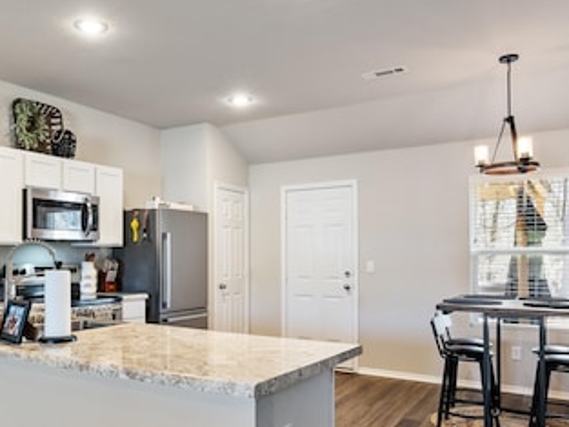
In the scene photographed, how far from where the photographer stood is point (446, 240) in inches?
217

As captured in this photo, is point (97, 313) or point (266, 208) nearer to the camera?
point (97, 313)

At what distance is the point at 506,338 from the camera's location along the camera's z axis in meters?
5.20

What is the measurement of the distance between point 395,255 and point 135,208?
2.73 m

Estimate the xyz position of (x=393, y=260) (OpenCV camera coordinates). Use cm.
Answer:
(110, 51, 573)

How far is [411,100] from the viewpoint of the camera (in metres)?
5.04

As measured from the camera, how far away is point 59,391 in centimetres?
195

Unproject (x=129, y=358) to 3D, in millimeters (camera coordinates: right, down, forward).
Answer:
(-541, 508, 1783)

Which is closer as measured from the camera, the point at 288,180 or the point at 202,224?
the point at 202,224

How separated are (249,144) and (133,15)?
3.04 m

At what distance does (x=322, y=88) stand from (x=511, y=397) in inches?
128

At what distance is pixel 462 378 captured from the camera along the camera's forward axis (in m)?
5.38

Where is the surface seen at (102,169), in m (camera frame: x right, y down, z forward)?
(-1.60, -0.38, 4.59)

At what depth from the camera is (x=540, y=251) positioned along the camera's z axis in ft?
17.1

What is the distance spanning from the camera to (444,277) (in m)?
5.48

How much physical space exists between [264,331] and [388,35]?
385 centimetres

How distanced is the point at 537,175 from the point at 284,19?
10.3 ft

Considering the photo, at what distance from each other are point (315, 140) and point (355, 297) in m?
1.72

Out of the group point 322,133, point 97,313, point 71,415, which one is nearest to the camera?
point 71,415

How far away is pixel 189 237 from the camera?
5136 millimetres

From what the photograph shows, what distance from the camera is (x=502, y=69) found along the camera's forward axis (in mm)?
4350

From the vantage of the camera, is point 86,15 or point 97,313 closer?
point 86,15

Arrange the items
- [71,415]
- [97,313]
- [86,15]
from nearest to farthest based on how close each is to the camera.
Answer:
1. [71,415]
2. [86,15]
3. [97,313]
